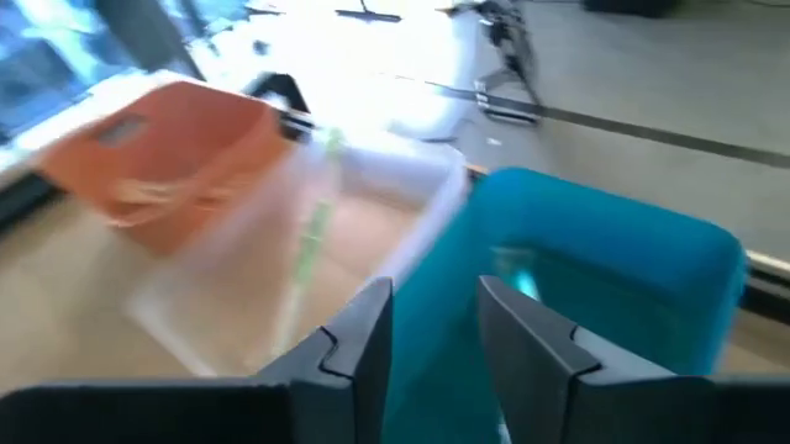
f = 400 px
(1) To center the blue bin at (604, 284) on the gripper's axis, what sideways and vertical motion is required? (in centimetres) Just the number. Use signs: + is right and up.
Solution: [10.6, -6.0]
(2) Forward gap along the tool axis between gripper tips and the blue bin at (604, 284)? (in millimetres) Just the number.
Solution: 110
